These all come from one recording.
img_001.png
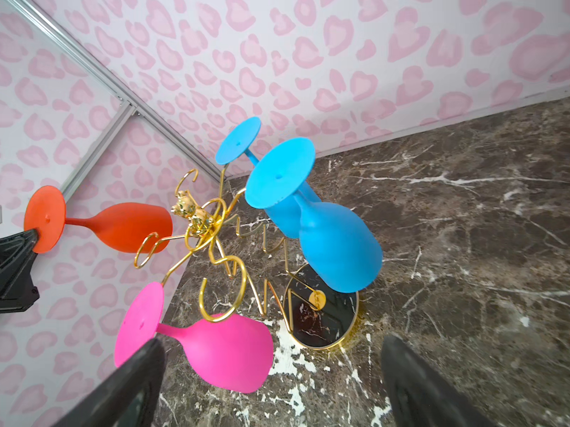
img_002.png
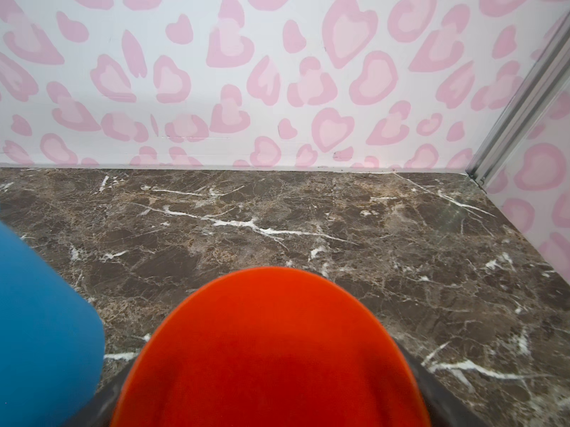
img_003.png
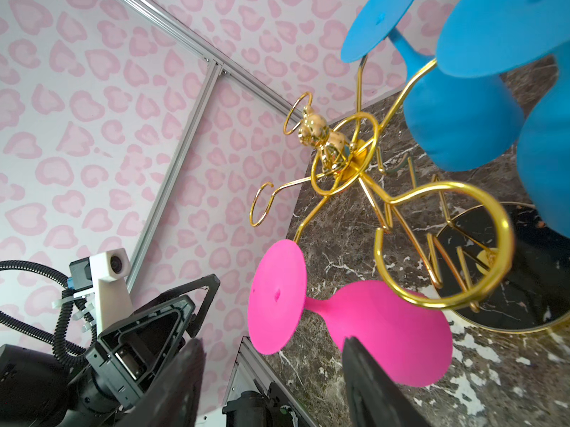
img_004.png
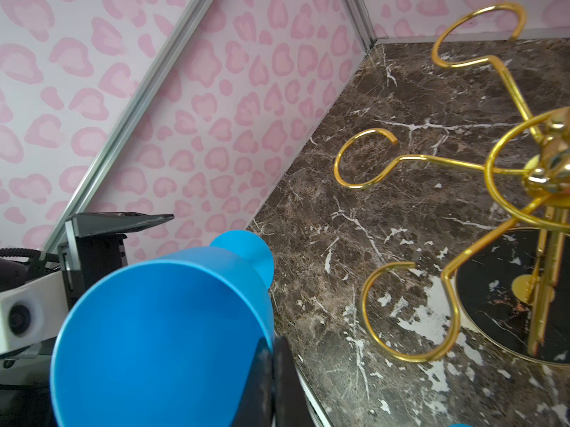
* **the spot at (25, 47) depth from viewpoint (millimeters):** 388
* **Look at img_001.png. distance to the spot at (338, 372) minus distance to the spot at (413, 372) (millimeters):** 316
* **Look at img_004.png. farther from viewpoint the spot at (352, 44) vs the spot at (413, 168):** spot at (352, 44)
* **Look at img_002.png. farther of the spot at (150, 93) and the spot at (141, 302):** spot at (150, 93)
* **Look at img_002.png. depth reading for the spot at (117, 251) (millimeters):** 287
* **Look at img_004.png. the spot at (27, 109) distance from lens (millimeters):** 420
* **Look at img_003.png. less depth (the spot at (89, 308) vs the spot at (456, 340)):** spot at (89, 308)
